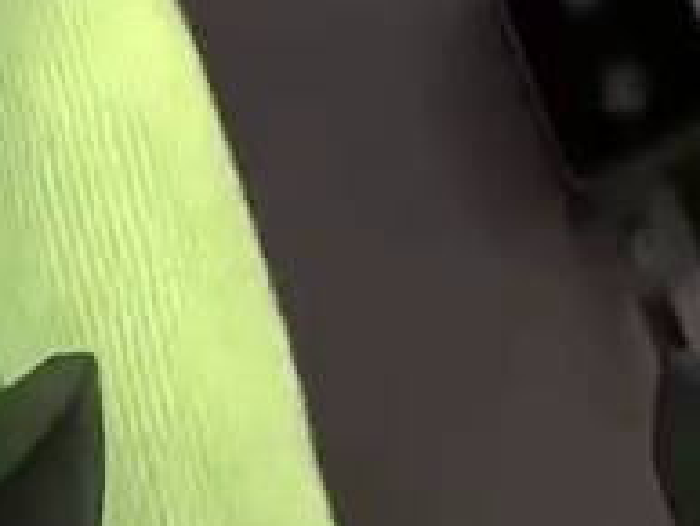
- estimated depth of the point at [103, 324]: 14.1 cm
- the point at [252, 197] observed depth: 19.1 cm
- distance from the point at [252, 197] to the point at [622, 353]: 6.8 cm
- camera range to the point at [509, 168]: 20.6 cm
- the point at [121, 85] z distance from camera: 14.2 cm
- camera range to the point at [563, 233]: 20.6 cm
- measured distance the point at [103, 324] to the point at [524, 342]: 8.3 cm
